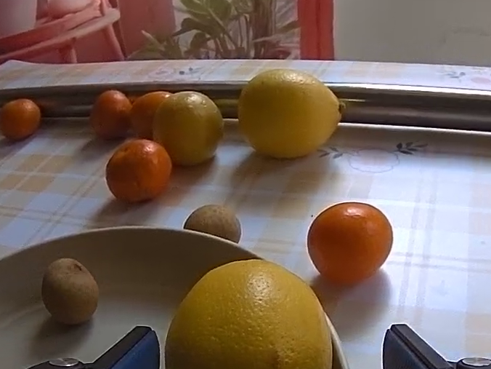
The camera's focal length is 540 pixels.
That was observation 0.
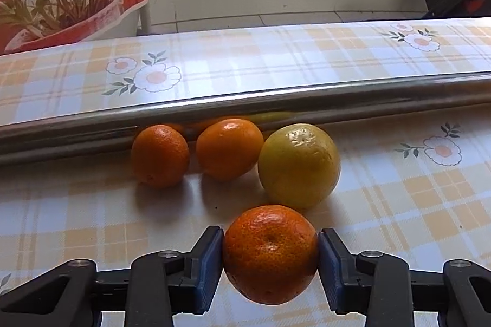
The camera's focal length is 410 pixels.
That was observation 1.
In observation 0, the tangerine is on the right.
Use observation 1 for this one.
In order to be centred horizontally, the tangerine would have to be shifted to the right.
